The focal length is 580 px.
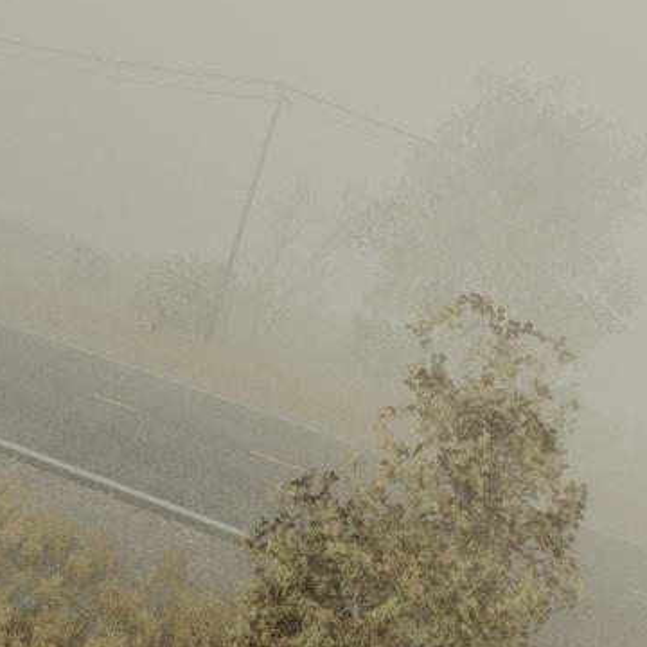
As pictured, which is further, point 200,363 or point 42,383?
point 200,363

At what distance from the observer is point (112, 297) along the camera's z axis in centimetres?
2942

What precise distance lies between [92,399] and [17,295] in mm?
10257

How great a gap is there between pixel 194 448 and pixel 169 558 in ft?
15.8

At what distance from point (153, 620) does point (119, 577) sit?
1.60 m

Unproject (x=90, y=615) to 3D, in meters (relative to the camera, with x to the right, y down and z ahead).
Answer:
(-3.47, 4.35, 9.54)

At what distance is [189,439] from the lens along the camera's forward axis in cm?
1586

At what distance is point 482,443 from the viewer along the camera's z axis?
779 centimetres

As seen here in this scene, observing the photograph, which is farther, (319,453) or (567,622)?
(319,453)

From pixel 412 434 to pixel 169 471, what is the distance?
33.3 feet

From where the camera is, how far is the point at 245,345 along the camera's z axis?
27692mm

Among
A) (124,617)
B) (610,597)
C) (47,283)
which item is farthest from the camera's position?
(47,283)

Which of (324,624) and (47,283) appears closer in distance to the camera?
(324,624)

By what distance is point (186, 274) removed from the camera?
26496 mm

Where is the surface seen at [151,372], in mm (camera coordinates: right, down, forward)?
(-5825, 1578, 20637)

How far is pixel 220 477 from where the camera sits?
1434 centimetres

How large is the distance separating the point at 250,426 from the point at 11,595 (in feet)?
28.9

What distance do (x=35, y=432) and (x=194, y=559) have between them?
17.7ft

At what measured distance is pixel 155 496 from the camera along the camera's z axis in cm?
1291

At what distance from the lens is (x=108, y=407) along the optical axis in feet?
54.1

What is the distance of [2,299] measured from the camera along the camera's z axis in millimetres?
24304

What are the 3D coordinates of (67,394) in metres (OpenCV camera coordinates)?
(-6.91, 1.82, 16.57)

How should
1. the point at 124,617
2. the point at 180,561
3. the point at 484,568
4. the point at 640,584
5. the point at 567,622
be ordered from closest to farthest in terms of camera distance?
the point at 484,568 → the point at 124,617 → the point at 180,561 → the point at 567,622 → the point at 640,584
